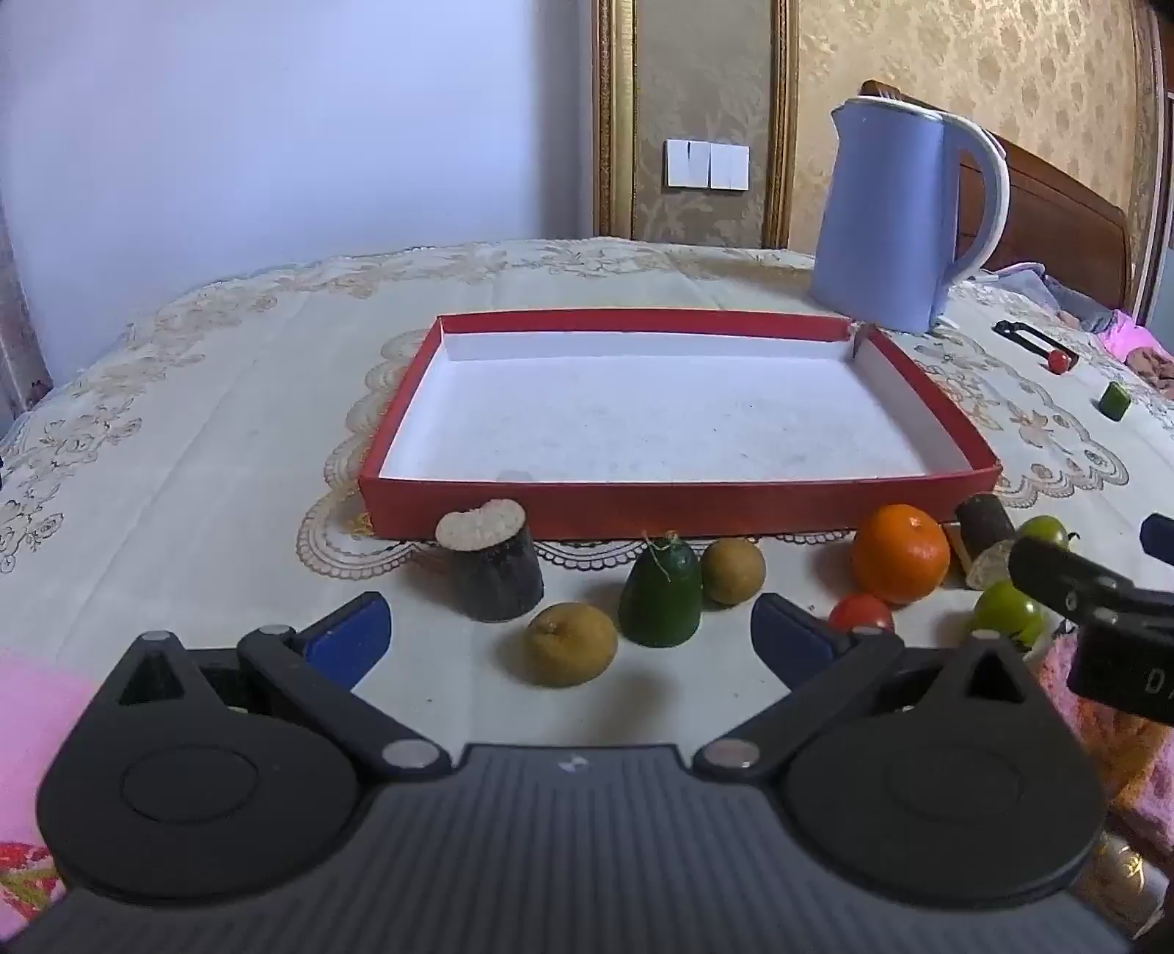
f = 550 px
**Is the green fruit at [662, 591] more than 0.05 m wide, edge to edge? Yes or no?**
No

